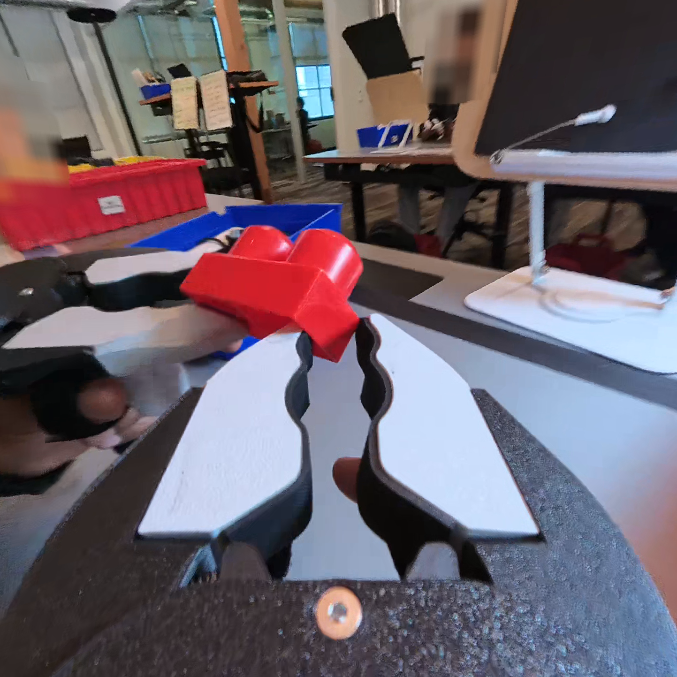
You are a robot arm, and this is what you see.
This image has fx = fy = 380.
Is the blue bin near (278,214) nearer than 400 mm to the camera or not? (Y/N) N
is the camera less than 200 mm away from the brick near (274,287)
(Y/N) Y
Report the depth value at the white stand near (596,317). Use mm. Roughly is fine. 403 mm
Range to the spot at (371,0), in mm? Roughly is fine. 4639 mm
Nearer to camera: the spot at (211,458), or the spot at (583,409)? the spot at (211,458)
